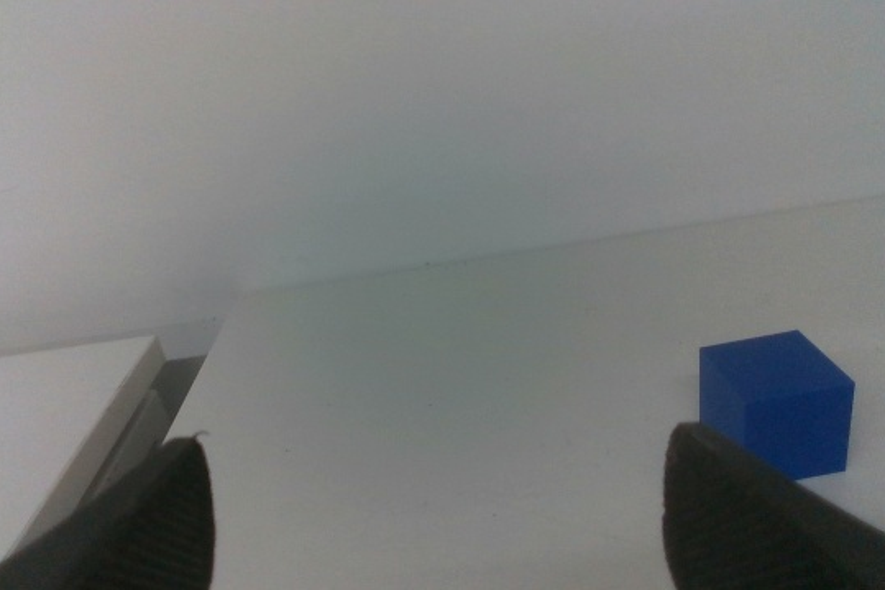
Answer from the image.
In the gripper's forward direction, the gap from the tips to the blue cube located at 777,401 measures 190 millimetres.
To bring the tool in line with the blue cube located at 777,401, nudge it right.
